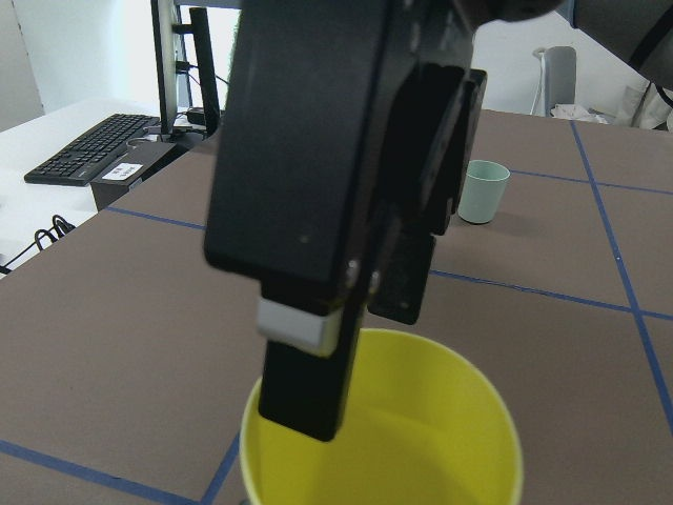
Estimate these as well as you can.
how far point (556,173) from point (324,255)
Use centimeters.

roughly 101.2 centimeters

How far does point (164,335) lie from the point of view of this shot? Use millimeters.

roughly 558 millimeters

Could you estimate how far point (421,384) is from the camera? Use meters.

roughly 0.173 meters

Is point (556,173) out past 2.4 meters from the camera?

no

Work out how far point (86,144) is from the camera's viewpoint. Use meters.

roughly 1.238 meters

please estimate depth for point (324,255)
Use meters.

roughly 0.085 meters

